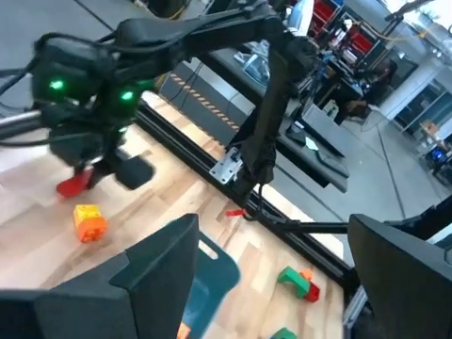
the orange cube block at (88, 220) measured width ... 0.04 m
